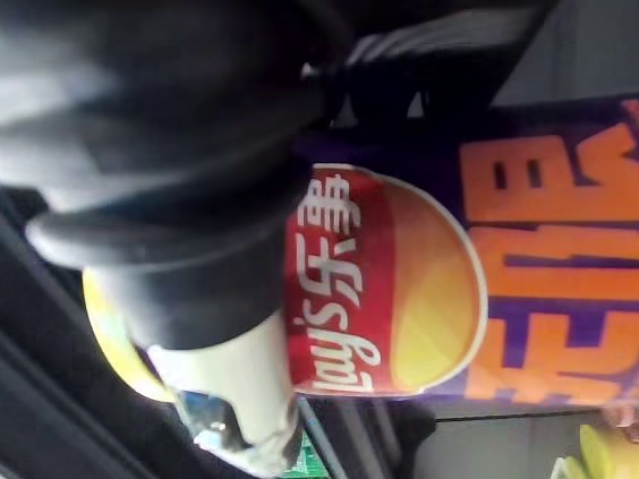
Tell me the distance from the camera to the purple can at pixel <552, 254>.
2.7 inches
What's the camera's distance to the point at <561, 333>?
2.8 inches
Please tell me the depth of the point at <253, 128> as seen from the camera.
2.0 inches
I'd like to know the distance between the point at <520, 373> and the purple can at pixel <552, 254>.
1.1 inches
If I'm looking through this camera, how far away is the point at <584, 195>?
2.8 inches
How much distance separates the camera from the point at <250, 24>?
1.8 inches
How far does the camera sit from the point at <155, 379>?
3.4 inches
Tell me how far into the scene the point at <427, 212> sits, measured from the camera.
2.9 inches
